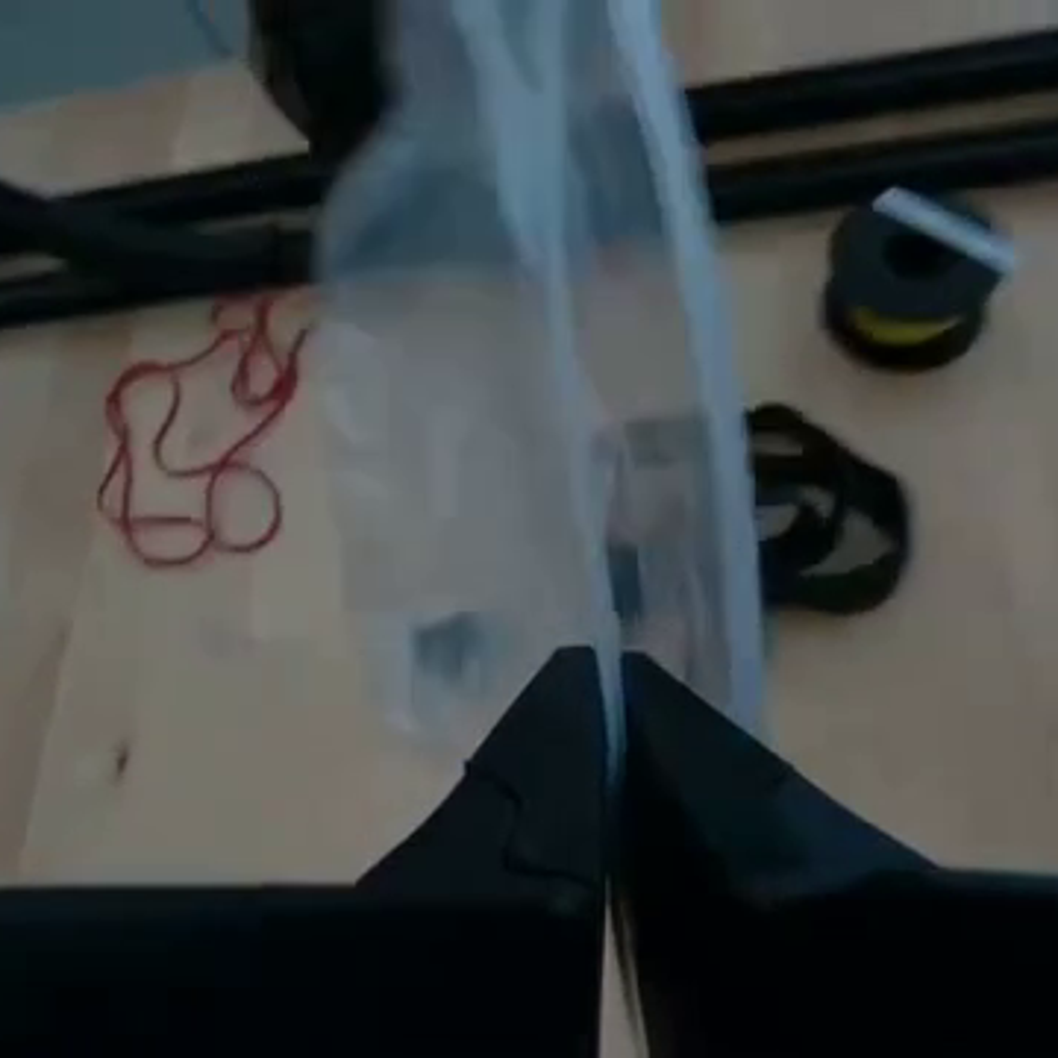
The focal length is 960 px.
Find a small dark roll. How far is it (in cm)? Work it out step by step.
Position in the image: (909, 289)
Opposite edges: (870, 363), (944, 199)
Size in the image = sqrt((944 - 870)^2 + (363 - 199)^2) = 180 px
True size ≈ 7.1 cm
Depth = focal length * true size / size in the image = 960 * 7.1 / 180 = 37.9 cm
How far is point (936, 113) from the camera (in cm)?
44.8
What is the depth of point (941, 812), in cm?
32.1
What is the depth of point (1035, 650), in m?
0.337
